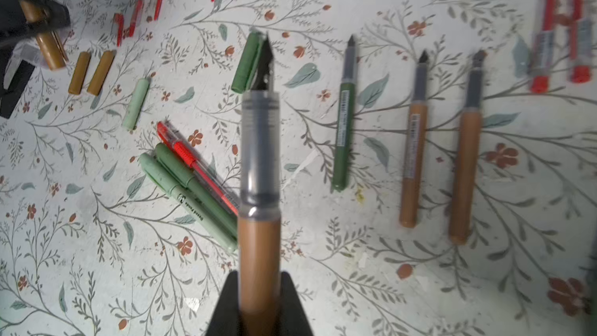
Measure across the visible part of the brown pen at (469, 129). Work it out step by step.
Physical span ≈ 12.8 cm
Endpoints: (458, 245), (478, 51)
Apparent span = sqrt((478 - 458)^2 + (245 - 51)^2) = 195 px
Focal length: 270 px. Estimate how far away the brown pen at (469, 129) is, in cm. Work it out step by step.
Distance from the camera = focal length * physical span / apparent span = 270 * 12.8 / 195 = 17.7 cm
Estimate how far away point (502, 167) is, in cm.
17.0
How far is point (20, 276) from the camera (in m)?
0.319
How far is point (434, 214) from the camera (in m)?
0.178
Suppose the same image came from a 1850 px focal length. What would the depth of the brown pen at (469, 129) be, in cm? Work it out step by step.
Distance from the camera = focal length * physical span / apparent span = 1850 * 12.8 / 195 = 121.4 cm
